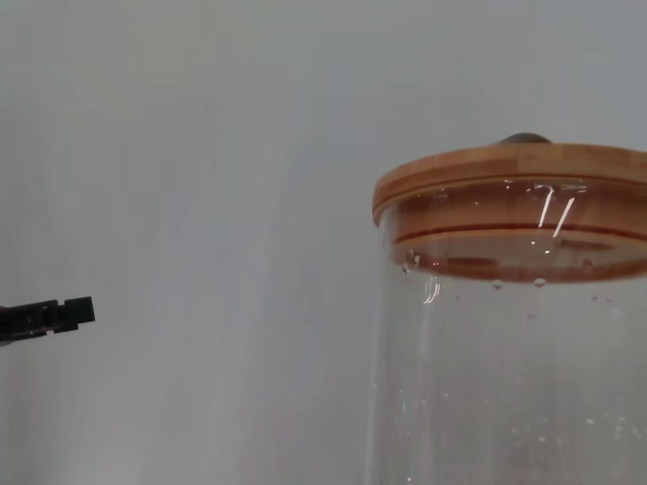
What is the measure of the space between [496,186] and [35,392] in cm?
33.5

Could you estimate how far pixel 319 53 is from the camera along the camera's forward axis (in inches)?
17.25

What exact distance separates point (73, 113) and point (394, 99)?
0.23 m

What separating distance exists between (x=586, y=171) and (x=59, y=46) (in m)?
0.38

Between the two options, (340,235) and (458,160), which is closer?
(458,160)

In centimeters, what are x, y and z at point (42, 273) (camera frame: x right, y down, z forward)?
(-19.5, 2.0, 41.9)

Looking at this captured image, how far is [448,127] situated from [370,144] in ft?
0.18

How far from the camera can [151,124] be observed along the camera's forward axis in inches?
17.07

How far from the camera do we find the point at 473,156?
0.783 feet

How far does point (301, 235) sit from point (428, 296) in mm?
167

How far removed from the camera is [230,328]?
1.373ft

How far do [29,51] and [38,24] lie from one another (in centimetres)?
2.0

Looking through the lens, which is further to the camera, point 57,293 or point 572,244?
point 57,293

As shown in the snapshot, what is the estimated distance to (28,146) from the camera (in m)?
0.43

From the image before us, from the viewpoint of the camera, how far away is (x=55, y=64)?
438 millimetres

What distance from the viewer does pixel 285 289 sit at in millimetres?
422

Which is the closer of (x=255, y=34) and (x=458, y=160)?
(x=458, y=160)

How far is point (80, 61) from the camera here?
43.8 centimetres

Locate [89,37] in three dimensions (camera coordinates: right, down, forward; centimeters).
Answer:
(-17.2, -14.7, 44.1)

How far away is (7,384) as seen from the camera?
1.347 ft

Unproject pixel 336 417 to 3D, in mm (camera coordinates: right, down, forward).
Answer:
(4, 117, 413)
